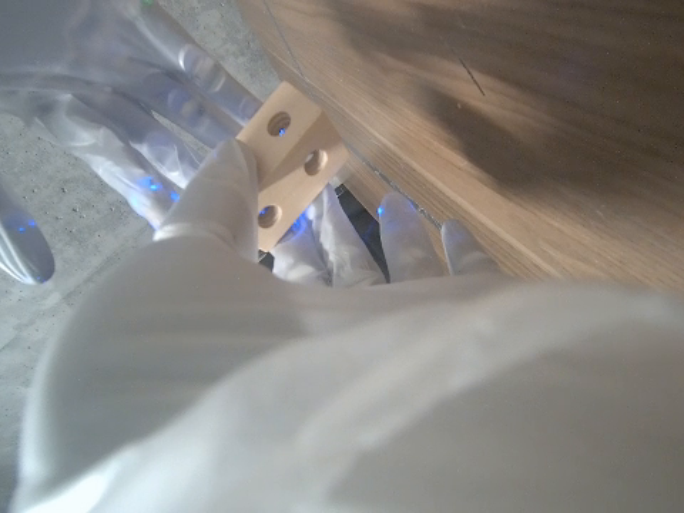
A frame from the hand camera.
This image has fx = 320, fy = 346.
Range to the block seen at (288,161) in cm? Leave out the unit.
13.4

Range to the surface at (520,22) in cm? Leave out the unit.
12.1

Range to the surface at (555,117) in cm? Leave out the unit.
13.3

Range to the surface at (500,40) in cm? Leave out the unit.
13.5

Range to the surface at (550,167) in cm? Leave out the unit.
15.3

